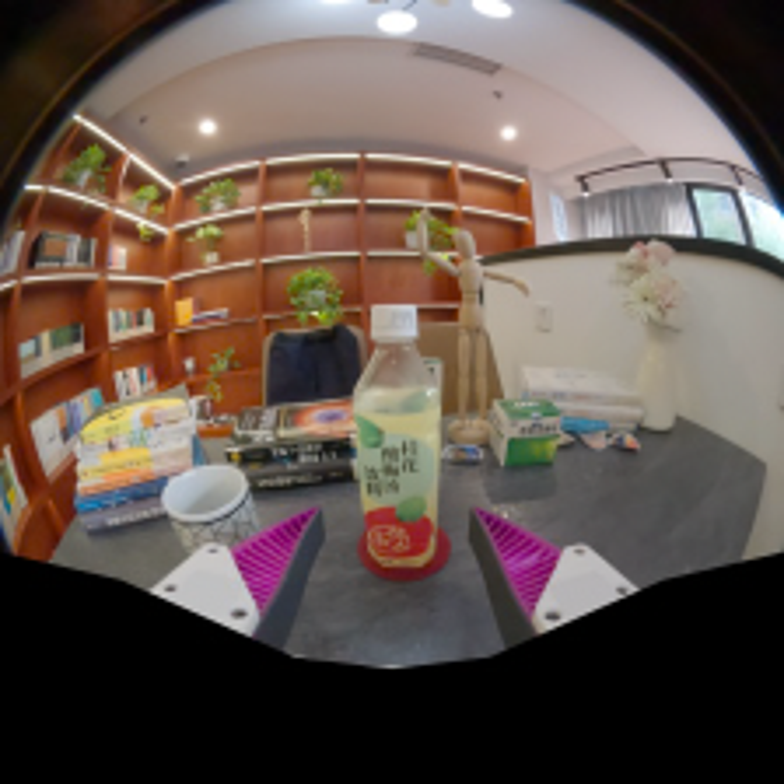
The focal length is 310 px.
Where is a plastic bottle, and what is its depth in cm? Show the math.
Position in the image: (397, 397)
Opposite edges: (358, 437), (439, 437)
Size in the image = 439 − 358 = 81 px
Actual size ≈ 5.1 cm
Distance = focal length × actual size ÷ size in the image = 310 × 5.1 ÷ 81 = 19.5 cm
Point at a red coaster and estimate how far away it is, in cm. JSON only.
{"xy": [442, 544], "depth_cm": 26.0}
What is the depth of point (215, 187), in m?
1.620
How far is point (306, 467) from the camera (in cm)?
35.8
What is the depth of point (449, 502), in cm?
32.7
